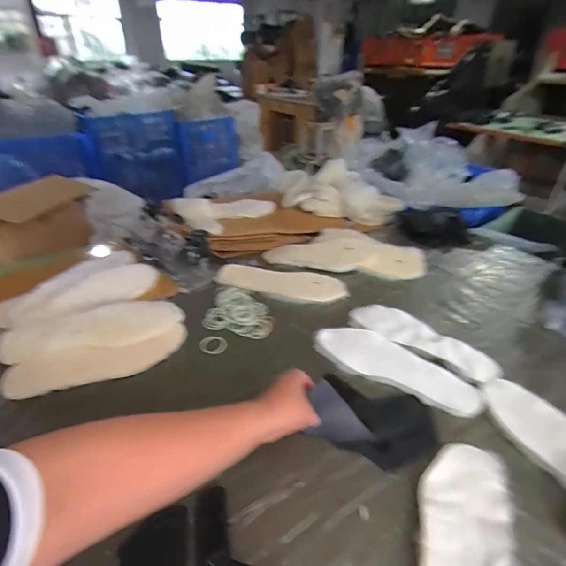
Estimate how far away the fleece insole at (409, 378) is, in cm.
61.7
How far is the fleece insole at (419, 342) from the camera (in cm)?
67.0
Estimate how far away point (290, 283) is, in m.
0.811
